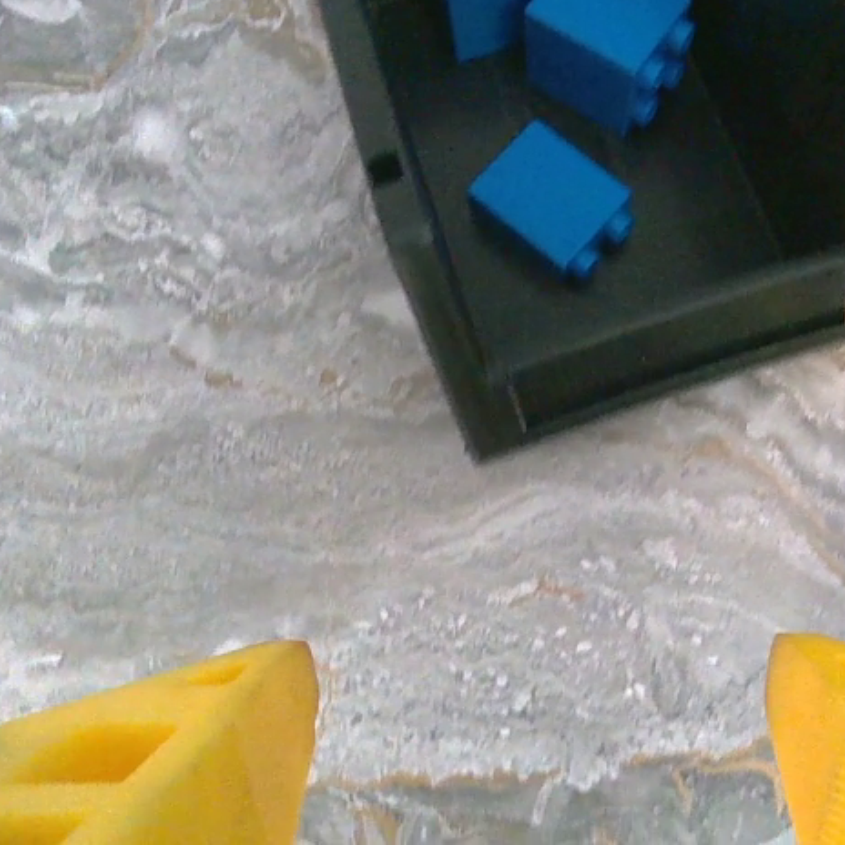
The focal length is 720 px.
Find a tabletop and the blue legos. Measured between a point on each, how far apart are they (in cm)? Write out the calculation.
Tabletop: at (208, 425), depth ≈ 21.7 cm
Blue legos: at (552, 199), depth ≈ 21.0 cm
Difference across the image ≈ 12.4 cm
Depth difference = 21.7 - 21.0 = 0.7 cm
Straight-line distance = sqrt(difference across the image^2 + depth difference^2) = sqrt(12.4^2 + 0.7^2) = 12.4 cm
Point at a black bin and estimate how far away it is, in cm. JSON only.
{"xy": [665, 361], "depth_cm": 18.0}
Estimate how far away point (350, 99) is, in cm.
15.2
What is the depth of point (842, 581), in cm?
20.3
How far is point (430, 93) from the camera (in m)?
0.237
